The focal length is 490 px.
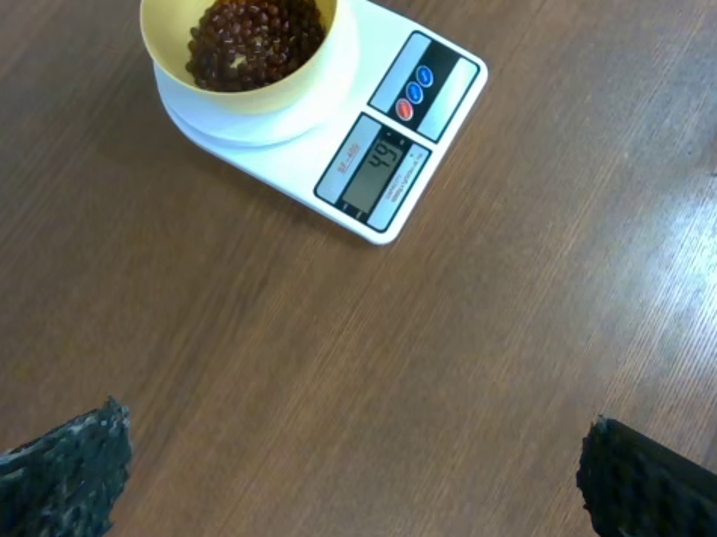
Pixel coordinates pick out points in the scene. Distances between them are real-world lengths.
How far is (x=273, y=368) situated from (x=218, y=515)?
0.097 metres

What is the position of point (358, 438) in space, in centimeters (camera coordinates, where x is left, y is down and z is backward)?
(0.0, 10.9, -31.4)

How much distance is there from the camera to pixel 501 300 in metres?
0.326

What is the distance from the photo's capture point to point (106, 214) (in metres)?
0.359

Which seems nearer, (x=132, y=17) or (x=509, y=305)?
(x=509, y=305)

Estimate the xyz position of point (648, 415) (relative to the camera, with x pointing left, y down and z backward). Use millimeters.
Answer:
(-182, 93, -304)

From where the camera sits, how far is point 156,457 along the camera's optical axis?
1.050 ft

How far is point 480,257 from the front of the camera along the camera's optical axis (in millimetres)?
333

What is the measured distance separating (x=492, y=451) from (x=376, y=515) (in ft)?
0.271

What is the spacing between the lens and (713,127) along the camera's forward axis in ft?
1.116

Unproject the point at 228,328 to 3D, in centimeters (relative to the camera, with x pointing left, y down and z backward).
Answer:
(8.8, 4.0, -33.4)

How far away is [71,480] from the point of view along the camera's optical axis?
3.05 inches

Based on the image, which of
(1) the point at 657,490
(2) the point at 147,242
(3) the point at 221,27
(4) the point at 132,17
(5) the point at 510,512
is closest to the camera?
(1) the point at 657,490

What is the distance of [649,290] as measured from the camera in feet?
1.051

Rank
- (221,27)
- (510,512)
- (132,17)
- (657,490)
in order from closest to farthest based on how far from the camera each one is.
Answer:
(657,490) < (510,512) < (221,27) < (132,17)

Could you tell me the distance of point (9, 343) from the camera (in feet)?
1.128

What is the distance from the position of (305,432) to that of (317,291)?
0.302ft

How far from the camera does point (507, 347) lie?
0.319 meters

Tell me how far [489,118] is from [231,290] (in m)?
0.221

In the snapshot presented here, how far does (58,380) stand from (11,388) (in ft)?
0.111

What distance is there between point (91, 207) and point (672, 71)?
0.437 m

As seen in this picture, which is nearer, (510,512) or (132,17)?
(510,512)
